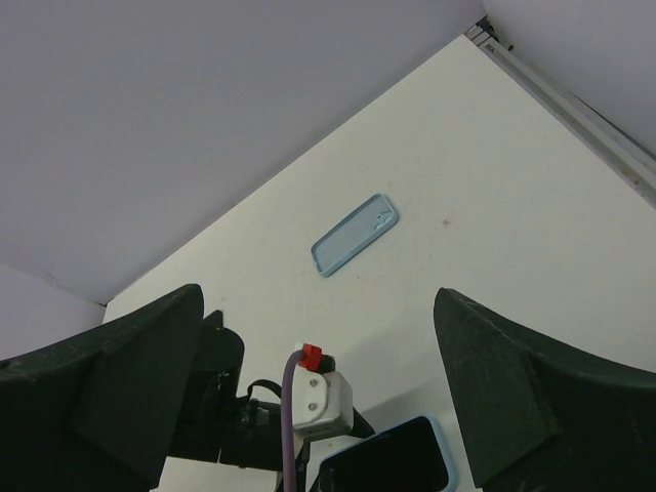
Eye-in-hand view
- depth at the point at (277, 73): 75.7 centimetres.
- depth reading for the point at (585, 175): 44.6 centimetres.
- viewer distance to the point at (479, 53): 67.1 centimetres.
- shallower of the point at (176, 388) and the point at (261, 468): The point at (176, 388).
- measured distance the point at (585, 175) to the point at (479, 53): 33.3 centimetres.
